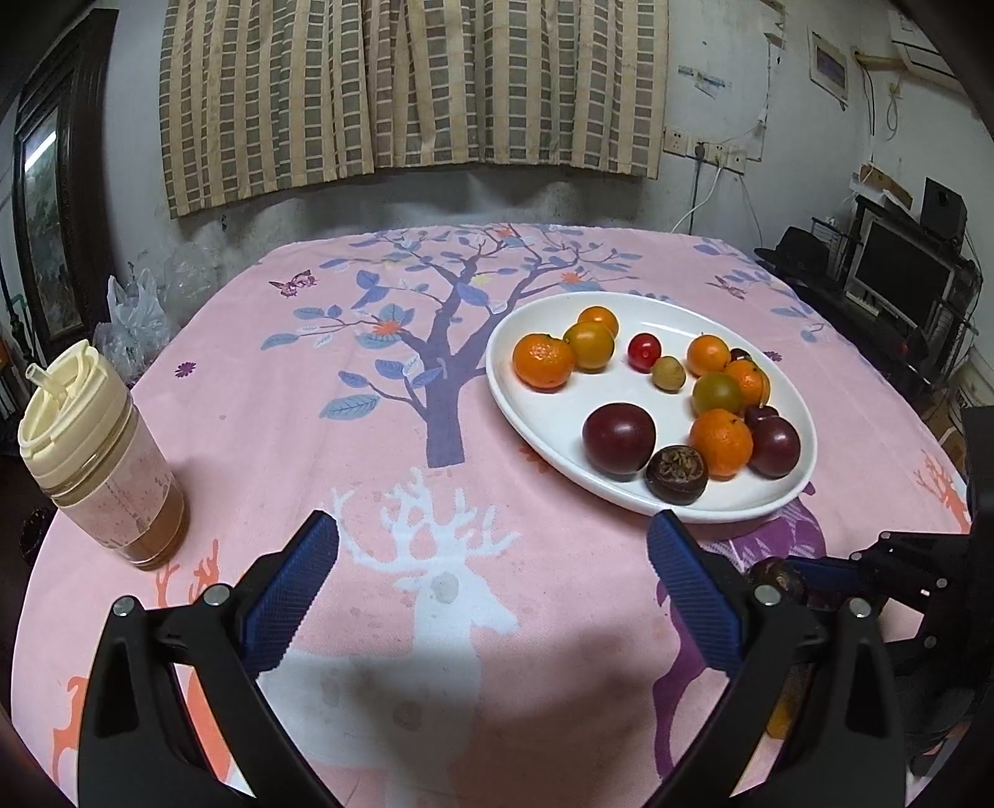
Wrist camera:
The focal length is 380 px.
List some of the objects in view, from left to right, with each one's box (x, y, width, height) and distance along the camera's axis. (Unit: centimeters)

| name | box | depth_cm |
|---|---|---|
| clear plastic bag | [156, 242, 65, 85] | 74.7 |
| white oval plate | [486, 292, 331, 231] | 24.5 |
| dark purple plum | [582, 403, 74, 72] | 19.2 |
| red cherry tomato | [627, 333, 35, 40] | 28.3 |
| small green fruit | [652, 356, 34, 36] | 26.4 |
| dark purple plum | [749, 416, 52, 63] | 19.0 |

